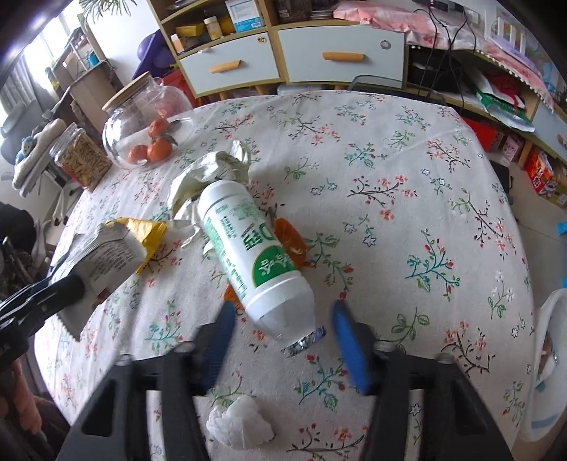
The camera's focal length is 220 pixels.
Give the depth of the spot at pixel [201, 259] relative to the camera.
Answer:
Roughly 6.9 in from the viewpoint.
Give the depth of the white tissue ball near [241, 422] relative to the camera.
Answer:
Roughly 3.8 in from the viewpoint.
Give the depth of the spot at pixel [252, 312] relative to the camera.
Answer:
Roughly 4.1 in from the viewpoint.
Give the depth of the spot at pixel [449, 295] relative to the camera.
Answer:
Roughly 4.8 in from the viewpoint.
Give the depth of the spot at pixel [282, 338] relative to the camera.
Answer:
Roughly 4.0 in from the viewpoint.
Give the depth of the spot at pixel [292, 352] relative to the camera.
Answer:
Roughly 4.0 in from the viewpoint.
